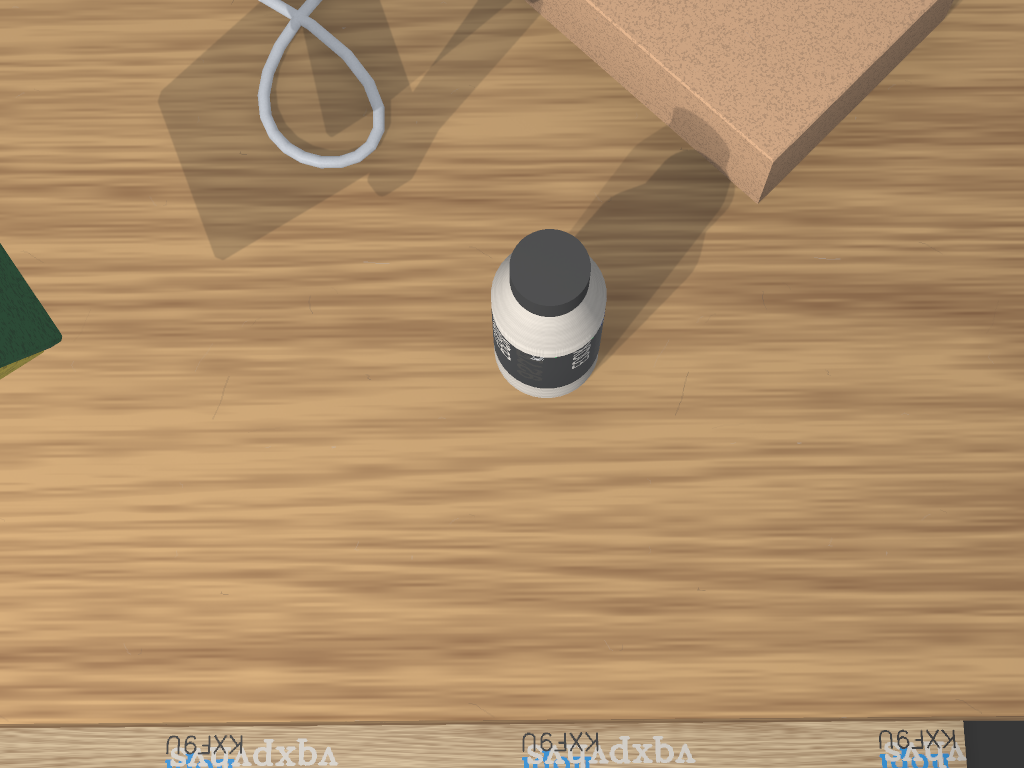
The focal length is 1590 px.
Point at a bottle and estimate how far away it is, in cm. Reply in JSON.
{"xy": [548, 314], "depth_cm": 58.7}
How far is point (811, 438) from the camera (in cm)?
66.7
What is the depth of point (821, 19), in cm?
66.8
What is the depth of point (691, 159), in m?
0.70
